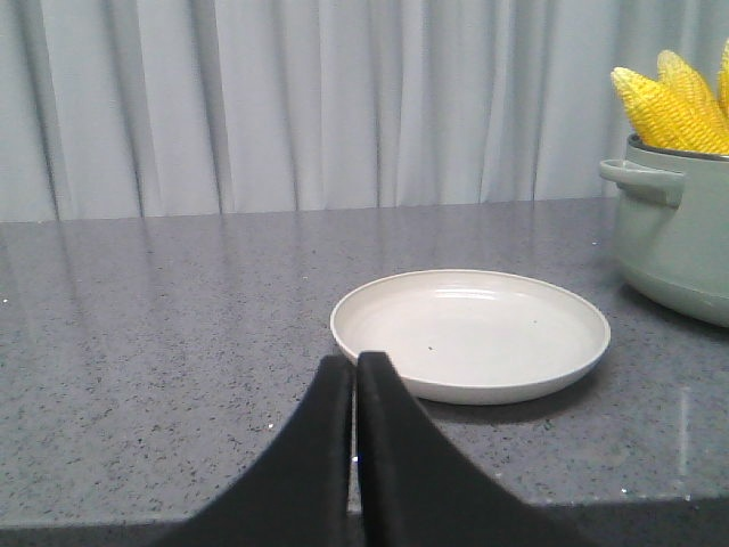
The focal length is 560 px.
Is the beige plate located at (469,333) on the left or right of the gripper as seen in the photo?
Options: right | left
right
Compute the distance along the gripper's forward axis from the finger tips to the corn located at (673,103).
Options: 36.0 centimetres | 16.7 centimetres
36.0 centimetres
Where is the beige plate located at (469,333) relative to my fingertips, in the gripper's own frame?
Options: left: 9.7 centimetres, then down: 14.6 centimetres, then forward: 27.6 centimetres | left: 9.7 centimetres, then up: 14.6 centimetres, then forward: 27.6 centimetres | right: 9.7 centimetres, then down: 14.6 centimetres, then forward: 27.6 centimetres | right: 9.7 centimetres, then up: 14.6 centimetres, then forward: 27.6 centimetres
right: 9.7 centimetres, then down: 14.6 centimetres, then forward: 27.6 centimetres
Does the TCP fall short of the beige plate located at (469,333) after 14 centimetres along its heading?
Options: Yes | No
Yes
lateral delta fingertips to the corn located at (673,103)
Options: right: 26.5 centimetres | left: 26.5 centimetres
right: 26.5 centimetres
